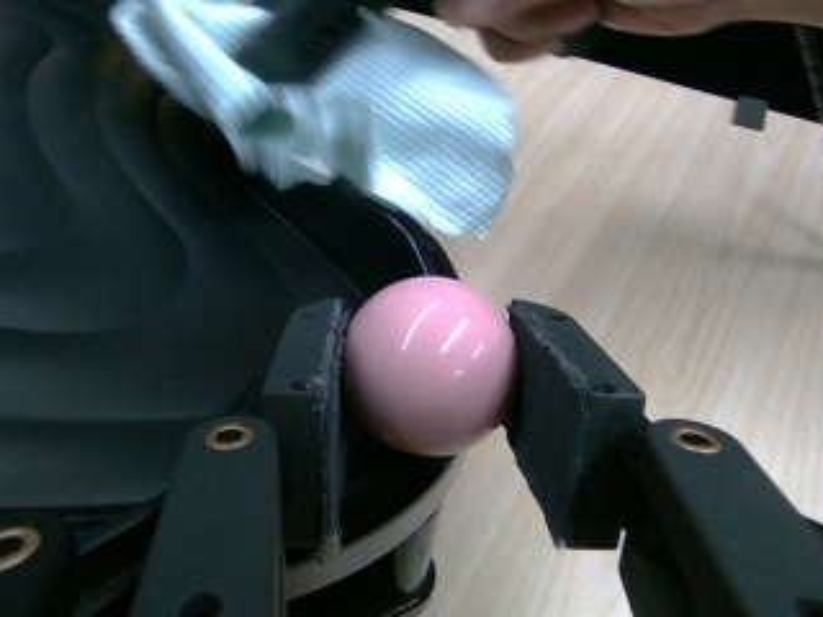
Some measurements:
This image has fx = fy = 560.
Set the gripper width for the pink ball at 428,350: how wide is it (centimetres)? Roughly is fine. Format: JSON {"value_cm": 3}
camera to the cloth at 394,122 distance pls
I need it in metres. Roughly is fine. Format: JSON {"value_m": 0.19}
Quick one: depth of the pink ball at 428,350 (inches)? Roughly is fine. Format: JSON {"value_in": 3}
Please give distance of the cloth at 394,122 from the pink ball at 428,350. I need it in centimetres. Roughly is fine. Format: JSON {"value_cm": 13}
